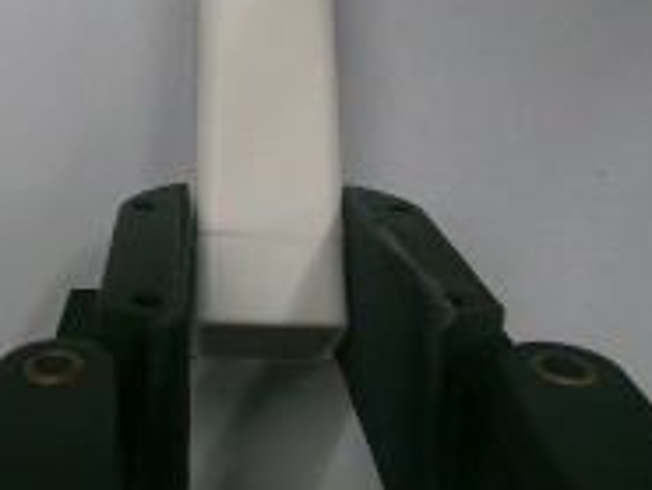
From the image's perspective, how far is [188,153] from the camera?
0.123 m

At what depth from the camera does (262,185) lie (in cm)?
9.0

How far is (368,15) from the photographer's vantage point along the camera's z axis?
141 millimetres

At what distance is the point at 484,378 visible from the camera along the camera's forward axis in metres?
0.077

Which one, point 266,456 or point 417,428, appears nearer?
point 417,428

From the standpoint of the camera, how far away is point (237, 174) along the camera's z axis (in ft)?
0.292

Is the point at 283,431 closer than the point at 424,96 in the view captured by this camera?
Yes

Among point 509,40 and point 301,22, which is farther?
point 509,40

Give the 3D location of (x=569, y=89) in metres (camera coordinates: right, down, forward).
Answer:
(0.042, -0.027, 0.142)

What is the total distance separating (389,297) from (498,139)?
0.059 m

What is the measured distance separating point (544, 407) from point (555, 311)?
0.056 metres

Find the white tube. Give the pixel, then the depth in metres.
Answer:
[269, 132], 0.092 metres

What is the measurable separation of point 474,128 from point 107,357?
8.4cm

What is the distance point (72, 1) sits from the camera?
130 mm

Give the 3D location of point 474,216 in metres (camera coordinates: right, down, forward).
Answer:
(0.023, -0.004, 0.127)

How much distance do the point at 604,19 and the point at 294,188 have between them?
0.290 ft

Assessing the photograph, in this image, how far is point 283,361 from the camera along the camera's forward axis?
0.098 meters

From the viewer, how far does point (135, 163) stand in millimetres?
120
